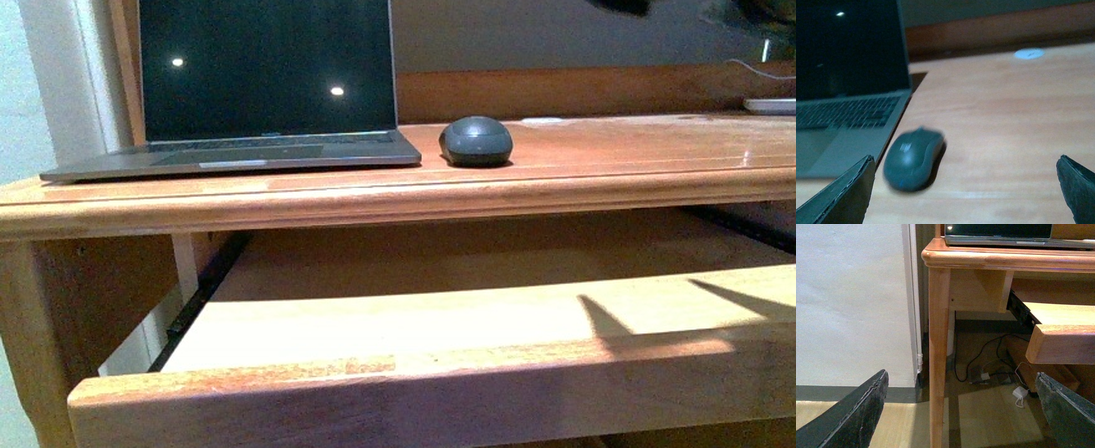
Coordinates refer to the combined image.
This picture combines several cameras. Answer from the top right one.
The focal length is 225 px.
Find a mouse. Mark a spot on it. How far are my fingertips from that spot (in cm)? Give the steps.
Where the fingertips would meet: at (963, 164), depth ~ 10.0 cm
Mouse: at (914, 158), depth ~ 24.5 cm
Forward = object depth - fingertip depth = 24.5 - 10.0 = 14.5 cm
Right of the fingertips ~ -4.3 cm
Down from the fingertips ~ 2.6 cm
Straight-line distance = sqrt(forward**2 + right**2 + down**2) = sqrt(14.5**2 + (-4.3)**2 + 2.6**2) = 15.3 cm
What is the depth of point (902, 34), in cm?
42.5
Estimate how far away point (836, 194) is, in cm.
7.3
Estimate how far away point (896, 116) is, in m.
0.371
